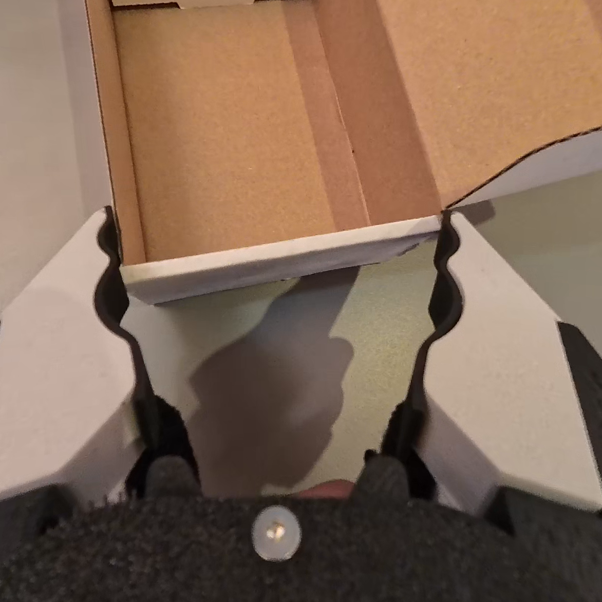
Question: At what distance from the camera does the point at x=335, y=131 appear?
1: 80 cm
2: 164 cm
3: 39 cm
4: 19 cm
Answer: 4: 19 cm

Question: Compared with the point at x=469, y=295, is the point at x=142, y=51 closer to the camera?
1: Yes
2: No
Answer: 2: No

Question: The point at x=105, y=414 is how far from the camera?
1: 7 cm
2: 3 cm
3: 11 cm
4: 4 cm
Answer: 1: 7 cm

